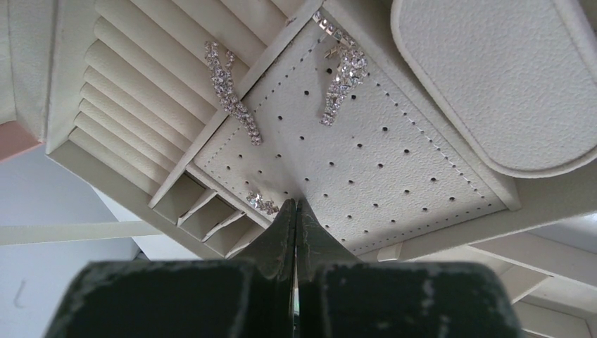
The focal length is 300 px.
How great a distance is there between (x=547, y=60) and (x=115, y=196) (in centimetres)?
21.0

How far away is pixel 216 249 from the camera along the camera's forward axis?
0.680 feet

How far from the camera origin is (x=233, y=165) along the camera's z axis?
146 millimetres

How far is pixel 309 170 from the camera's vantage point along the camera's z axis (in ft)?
0.44

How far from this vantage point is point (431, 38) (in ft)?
0.24

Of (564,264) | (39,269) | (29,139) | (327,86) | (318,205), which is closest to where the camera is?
(327,86)

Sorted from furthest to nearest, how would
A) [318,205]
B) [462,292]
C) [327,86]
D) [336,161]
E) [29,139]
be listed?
1. [29,139]
2. [318,205]
3. [336,161]
4. [327,86]
5. [462,292]

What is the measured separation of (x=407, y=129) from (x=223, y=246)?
0.15 m

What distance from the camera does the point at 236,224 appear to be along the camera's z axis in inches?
8.24

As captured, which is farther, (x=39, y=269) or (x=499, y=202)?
(x=39, y=269)

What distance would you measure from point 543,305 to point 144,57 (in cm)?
34.3

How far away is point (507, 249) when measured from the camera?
0.20 m

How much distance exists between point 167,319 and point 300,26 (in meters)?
0.08

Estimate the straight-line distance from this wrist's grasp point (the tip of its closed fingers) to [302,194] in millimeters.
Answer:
8

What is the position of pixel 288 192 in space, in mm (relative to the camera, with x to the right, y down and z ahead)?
(-5, 11, 148)

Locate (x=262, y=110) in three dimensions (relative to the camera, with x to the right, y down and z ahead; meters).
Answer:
(-0.015, -0.024, 0.119)

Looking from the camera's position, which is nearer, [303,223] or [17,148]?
[303,223]

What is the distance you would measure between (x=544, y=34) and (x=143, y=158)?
185mm

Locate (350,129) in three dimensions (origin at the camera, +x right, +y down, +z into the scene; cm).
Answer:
(1.8, -1.5, 11.2)

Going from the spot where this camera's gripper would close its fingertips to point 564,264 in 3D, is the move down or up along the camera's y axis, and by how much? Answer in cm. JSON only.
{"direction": "down", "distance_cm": 4.4}

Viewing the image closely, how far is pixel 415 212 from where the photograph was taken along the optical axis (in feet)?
0.42

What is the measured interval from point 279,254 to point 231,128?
69mm

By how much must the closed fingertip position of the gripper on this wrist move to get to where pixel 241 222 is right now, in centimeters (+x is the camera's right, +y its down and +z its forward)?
(-3.9, 1.9, 5.9)

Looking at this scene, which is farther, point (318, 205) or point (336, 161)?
point (318, 205)

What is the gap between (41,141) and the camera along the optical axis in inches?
6.74

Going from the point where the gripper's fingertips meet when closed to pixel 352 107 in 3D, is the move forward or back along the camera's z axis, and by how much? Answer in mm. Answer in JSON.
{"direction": "back", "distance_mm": 44}

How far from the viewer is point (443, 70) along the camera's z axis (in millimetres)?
78
